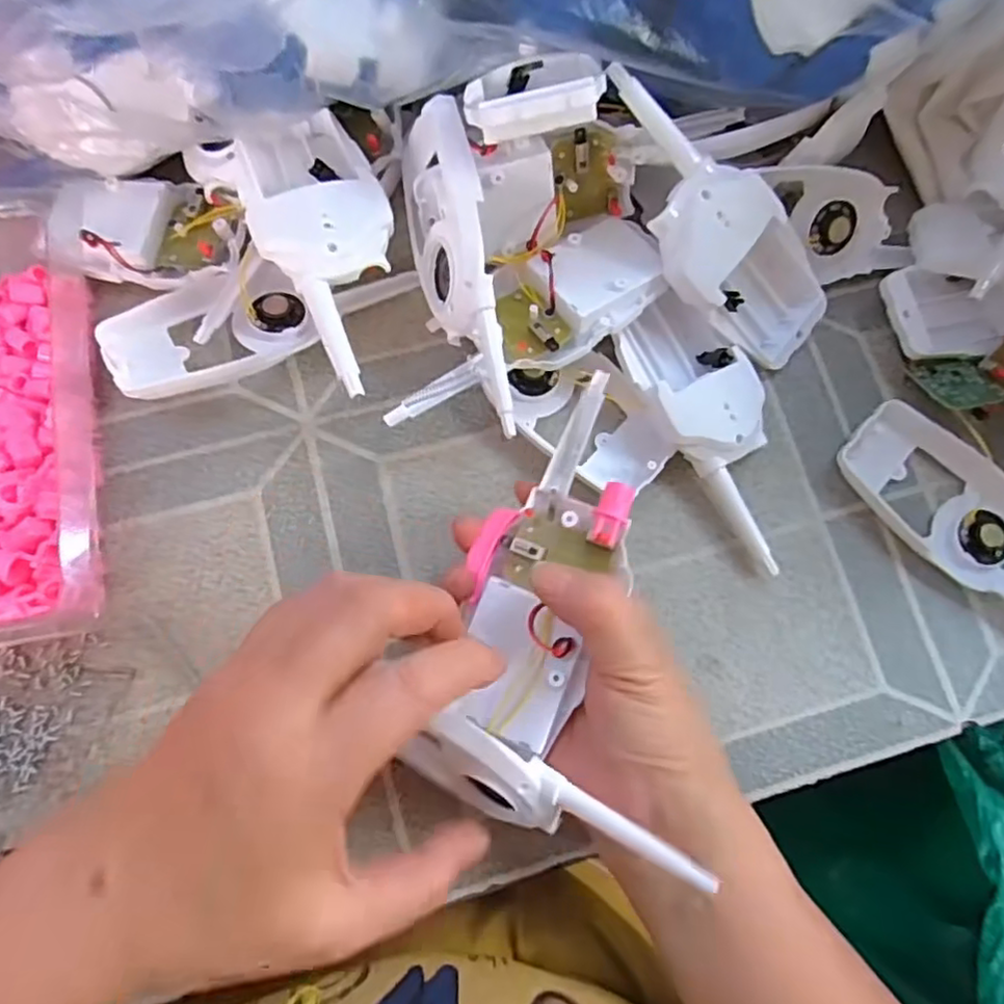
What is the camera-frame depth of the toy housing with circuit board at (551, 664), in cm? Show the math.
Edge pixels: (600, 372), (710, 893)
Physical size across the line of sight ≈ 22.1 cm
Apparent size = √((710 - 600)² + (893 - 372)²) = 532 px
Focal length ≈ 660 px
Distance = focal length × physical size / apparent size = 660 × 22.1 / 532 = 27.4 cm
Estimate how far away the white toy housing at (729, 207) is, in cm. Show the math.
Edge pixels: (616, 64), (777, 370)
Physical size across the line of sight ≈ 16.9 cm
Apparent size = √((777 - 616)² + (370 - 64)²) = 346 px
Distance = focal length × physical size / apparent size = 660 × 16.9 / 346 = 32.2 cm
